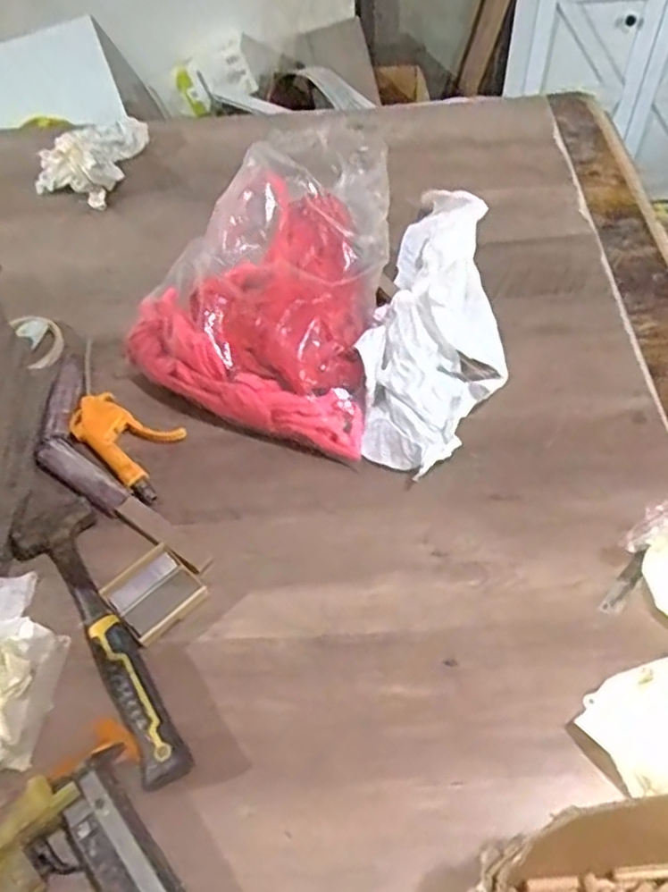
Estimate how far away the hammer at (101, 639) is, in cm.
60.2
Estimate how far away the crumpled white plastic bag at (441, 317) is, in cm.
76.9
